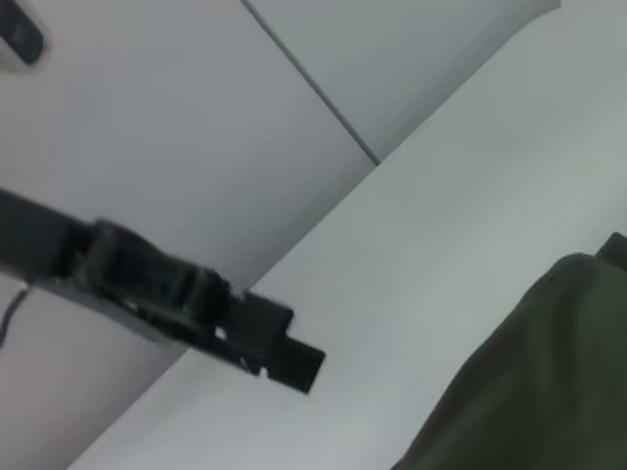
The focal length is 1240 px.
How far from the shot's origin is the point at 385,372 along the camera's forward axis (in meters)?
0.596

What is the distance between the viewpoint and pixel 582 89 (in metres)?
0.689

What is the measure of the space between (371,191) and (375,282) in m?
0.124

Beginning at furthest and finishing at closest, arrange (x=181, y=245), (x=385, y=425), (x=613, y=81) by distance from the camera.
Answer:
1. (x=181, y=245)
2. (x=613, y=81)
3. (x=385, y=425)

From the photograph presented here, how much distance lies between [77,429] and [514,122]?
33.7 cm

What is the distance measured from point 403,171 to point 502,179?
0.402 ft

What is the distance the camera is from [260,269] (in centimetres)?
82.6

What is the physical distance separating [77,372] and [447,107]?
0.292 meters

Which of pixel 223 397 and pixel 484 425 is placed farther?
pixel 223 397

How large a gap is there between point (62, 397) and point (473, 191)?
0.298m

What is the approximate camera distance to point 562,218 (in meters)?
0.592

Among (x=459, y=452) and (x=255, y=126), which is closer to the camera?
(x=459, y=452)

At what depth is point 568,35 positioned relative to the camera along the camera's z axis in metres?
0.770

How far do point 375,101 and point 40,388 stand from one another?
28.4 cm

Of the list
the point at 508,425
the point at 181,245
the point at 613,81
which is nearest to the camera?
the point at 508,425

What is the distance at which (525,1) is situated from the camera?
860 mm

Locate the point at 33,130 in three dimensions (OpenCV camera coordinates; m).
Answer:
(-0.168, -0.063, 0.769)

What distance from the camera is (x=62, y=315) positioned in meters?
0.791

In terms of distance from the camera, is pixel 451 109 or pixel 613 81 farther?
pixel 451 109

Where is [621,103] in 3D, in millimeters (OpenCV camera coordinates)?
(162, -69, 643)

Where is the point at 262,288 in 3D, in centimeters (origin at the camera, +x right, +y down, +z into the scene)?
(-3.2, 3.4, 79.3)

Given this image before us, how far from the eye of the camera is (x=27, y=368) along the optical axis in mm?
790

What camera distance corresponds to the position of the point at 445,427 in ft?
1.621
